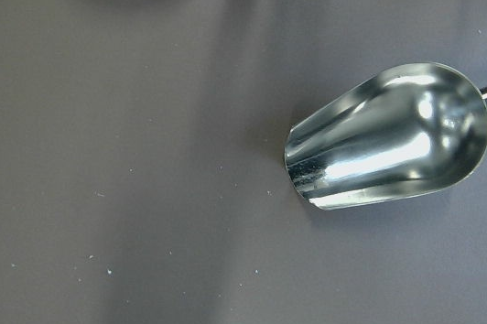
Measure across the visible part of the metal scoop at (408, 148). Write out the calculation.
Actual size ≈ 10.0 cm
Edges: (395, 67), (416, 195)
Size in the image = √((416 − 395)² + (195 − 67)²) = 130 px
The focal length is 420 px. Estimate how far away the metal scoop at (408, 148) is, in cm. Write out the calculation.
Distance from the camera = focal length × actual size ÷ size in the image = 420 × 10.0 ÷ 130 = 32.3 cm
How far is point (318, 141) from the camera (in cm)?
33.3
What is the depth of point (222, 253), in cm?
34.1
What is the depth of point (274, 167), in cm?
34.9
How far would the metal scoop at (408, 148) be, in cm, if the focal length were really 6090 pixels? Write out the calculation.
Distance from the camera = focal length × actual size ÷ size in the image = 6090 × 10.0 ÷ 130 = 468.5 cm
